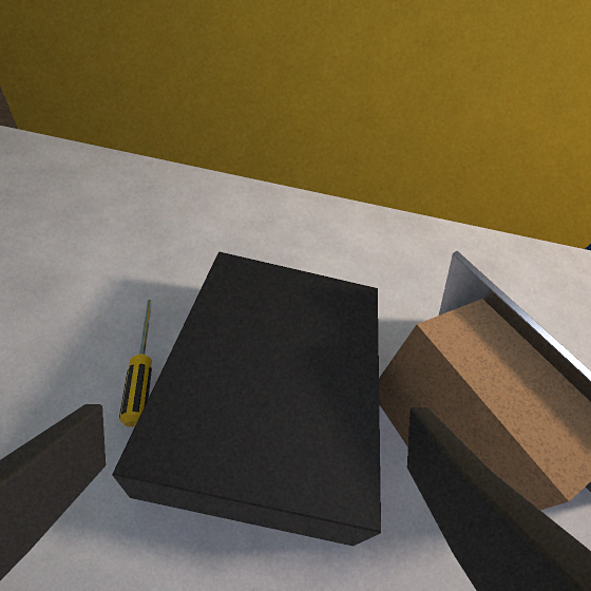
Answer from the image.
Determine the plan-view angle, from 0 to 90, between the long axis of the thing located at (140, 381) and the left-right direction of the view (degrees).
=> Around 81°
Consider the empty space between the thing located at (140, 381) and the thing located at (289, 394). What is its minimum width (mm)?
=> Around 9 millimetres
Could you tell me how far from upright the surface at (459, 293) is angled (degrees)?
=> Around 27°
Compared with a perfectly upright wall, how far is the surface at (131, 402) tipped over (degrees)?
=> Around 84°
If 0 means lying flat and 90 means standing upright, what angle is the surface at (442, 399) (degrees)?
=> Around 90°
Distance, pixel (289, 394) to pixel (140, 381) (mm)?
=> Around 101 millimetres
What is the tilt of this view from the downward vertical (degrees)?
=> Around 43°
